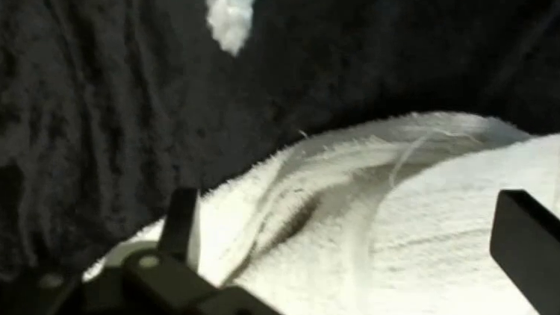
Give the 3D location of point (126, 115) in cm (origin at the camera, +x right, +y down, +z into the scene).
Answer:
(-6.9, -1.9, 24.2)

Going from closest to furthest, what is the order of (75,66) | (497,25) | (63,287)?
(63,287), (497,25), (75,66)

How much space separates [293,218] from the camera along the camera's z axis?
0.250 metres

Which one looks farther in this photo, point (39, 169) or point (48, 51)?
point (39, 169)

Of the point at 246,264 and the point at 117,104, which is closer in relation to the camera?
the point at 117,104

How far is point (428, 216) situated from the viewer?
0.211 meters

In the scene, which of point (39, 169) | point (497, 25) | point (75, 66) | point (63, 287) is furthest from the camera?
point (39, 169)

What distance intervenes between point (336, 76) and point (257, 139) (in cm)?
4.6

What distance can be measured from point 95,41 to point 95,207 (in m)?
0.089

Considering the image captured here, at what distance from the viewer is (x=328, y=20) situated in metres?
0.213

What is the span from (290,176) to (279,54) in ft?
0.180

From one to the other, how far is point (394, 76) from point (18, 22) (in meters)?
0.158

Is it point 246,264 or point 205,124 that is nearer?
point 205,124

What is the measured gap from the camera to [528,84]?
22.3 centimetres

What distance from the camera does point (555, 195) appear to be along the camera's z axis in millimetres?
213

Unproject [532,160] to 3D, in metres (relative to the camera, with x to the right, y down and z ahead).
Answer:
(0.093, 0.001, 0.209)

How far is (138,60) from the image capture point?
22.8 centimetres

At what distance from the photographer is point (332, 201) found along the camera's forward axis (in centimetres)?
23.1

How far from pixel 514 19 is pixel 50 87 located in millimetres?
193

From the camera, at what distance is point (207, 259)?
0.271m

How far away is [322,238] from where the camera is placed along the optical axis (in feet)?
0.737

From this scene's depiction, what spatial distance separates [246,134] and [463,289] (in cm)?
10.7

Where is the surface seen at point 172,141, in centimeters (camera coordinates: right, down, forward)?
(-4.9, -0.7, 24.8)
